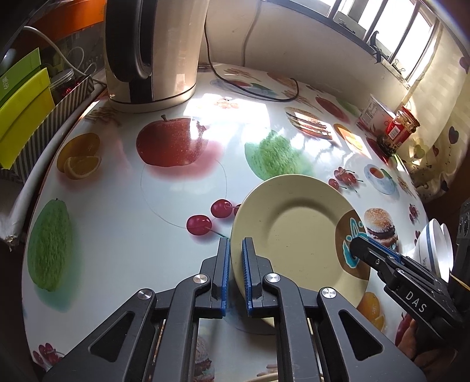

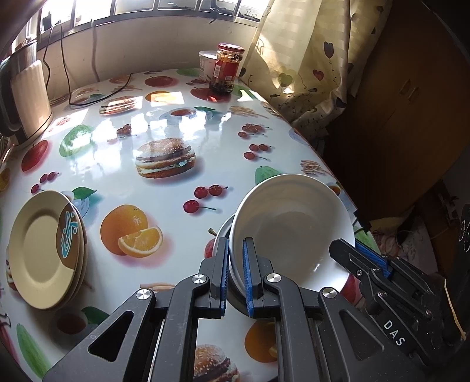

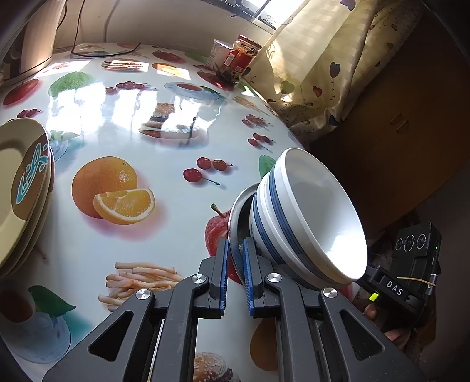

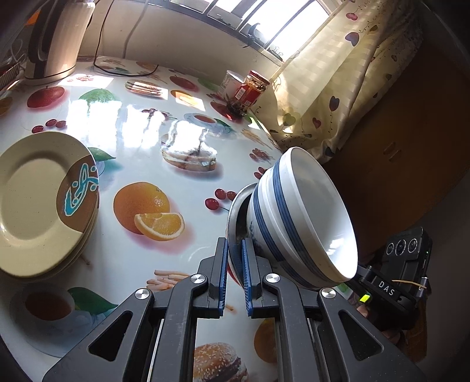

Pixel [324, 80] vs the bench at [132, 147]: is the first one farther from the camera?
Yep
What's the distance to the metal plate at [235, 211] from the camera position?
12.8 cm
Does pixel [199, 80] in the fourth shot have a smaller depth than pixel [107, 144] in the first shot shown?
Nope
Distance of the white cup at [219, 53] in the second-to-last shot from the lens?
37.5 cm
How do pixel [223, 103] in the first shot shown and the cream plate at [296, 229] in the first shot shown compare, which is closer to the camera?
The cream plate at [296, 229] in the first shot shown
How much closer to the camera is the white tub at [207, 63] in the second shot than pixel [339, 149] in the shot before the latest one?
48.2 cm
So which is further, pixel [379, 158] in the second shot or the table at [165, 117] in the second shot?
Pixel [379, 158] in the second shot
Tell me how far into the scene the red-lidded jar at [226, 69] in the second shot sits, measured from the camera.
35.7 cm
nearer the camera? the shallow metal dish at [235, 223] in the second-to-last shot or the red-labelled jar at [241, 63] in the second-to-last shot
The shallow metal dish
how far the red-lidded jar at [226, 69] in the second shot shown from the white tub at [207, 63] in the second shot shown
8.6 cm
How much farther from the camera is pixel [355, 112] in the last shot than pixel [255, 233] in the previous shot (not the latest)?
63.0 cm
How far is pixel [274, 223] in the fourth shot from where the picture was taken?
9.9 cm
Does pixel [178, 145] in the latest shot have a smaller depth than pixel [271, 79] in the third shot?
Yep
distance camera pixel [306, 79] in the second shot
51.7 cm
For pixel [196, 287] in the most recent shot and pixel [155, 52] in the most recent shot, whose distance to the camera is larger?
Pixel [155, 52] in the most recent shot
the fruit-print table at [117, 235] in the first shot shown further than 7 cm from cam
Yep
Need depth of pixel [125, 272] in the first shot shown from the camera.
11.2 cm
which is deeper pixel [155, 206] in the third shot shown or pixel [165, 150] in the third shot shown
Pixel [165, 150] in the third shot shown
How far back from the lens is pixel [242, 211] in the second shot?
12.8 cm
